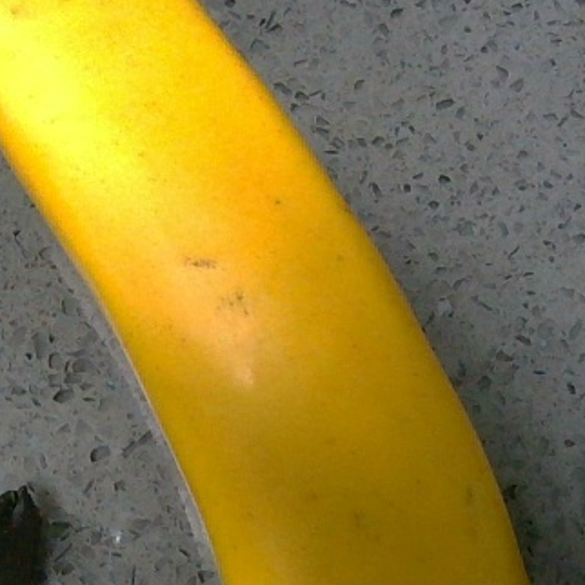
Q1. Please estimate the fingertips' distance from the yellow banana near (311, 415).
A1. 26 millimetres.

